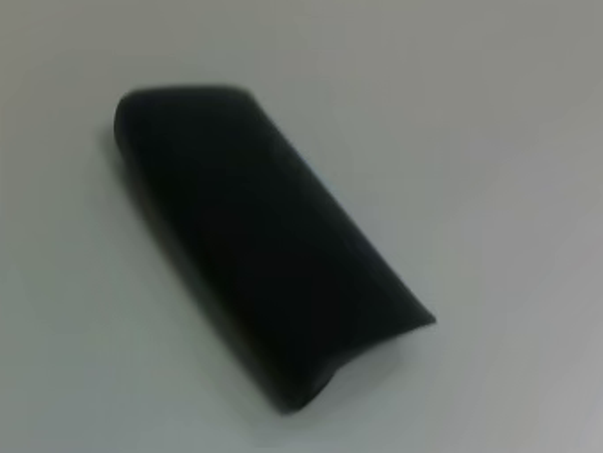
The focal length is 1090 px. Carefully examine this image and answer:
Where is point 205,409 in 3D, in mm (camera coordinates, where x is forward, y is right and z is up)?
(445, -39, -75)

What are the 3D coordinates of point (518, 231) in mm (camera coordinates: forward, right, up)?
(526, 101, -3)

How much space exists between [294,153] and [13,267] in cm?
14.1

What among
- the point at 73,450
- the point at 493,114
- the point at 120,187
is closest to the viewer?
the point at 73,450

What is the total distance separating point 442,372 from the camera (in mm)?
467

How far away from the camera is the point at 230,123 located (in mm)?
524

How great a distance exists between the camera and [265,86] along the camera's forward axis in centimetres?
58.5

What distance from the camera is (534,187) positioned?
54.7cm

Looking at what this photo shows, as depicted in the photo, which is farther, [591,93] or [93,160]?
[591,93]

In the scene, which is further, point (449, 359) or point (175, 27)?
point (175, 27)

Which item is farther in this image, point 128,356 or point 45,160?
point 45,160

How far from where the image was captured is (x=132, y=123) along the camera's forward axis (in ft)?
1.689

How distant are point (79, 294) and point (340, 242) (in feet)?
0.389

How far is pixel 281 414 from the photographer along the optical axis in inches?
17.55

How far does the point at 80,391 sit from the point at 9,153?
0.149 meters

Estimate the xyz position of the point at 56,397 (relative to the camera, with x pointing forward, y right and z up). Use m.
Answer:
(0.443, -0.102, -0.071)

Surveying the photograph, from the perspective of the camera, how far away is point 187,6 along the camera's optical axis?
62.7 centimetres

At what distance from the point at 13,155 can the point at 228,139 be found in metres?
0.111

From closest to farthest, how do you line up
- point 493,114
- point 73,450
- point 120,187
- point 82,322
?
1. point 73,450
2. point 82,322
3. point 120,187
4. point 493,114

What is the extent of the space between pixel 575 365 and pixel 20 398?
0.235 meters

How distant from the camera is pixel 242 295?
0.449 metres

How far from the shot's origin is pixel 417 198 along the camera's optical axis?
1.760ft
